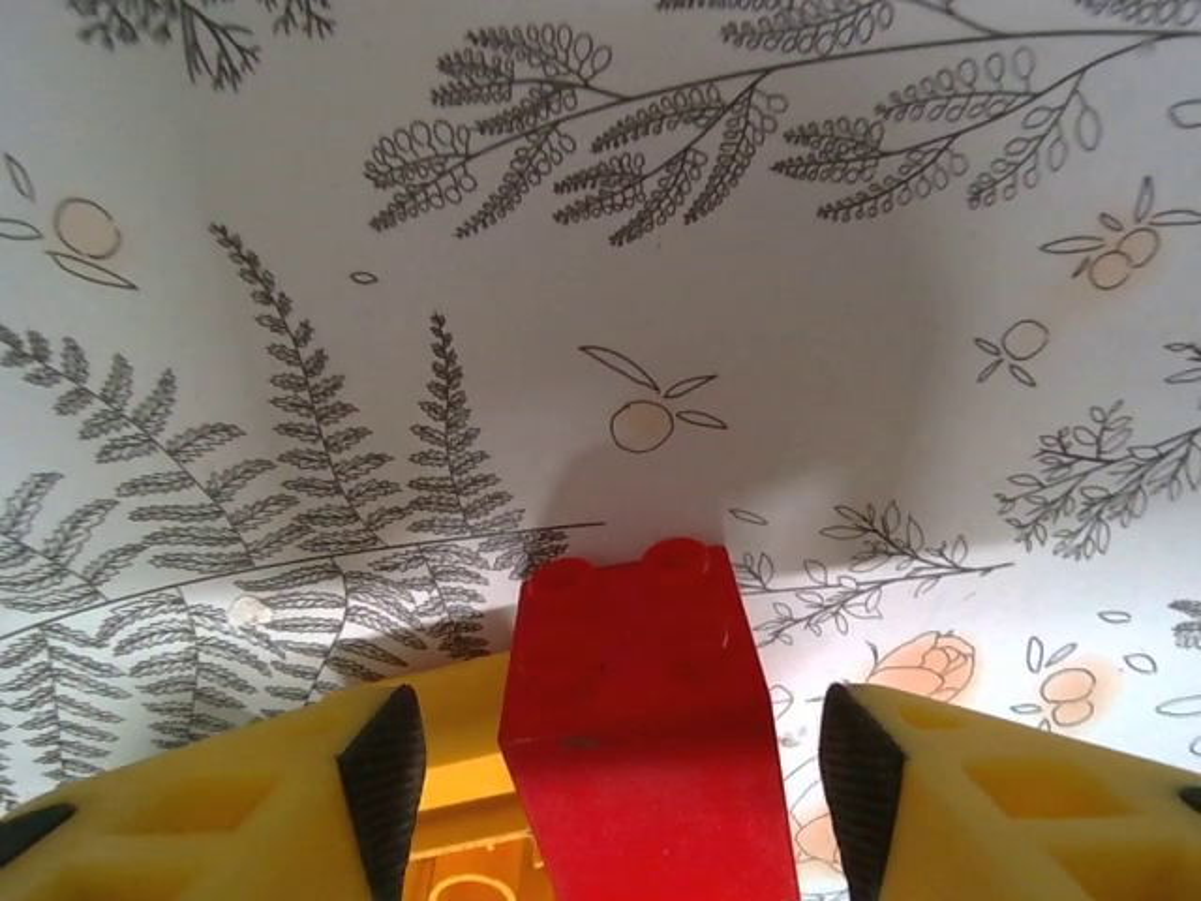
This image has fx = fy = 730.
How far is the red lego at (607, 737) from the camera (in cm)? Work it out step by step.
Physical size ≈ 3.1 cm
Opposite edges: (502, 752), (772, 714)
Size in the image = √((772 - 502)² + (752 - 714)²) = 273 px
Depth = focal length × physical size / size in the image = 730 × 3.1 / 273 = 8.3 cm
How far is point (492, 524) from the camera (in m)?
0.107
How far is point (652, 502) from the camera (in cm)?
10.6
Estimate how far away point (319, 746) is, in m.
0.074
